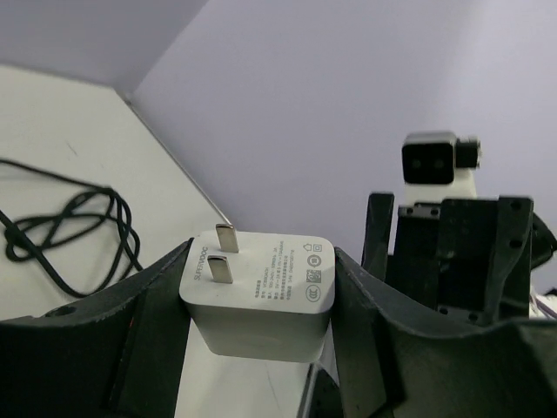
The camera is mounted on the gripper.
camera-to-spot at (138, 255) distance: 18.8 inches
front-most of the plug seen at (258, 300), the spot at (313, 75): the plug seen at (258, 300)
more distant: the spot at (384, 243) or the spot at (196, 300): the spot at (384, 243)
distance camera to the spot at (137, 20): 24.8 inches
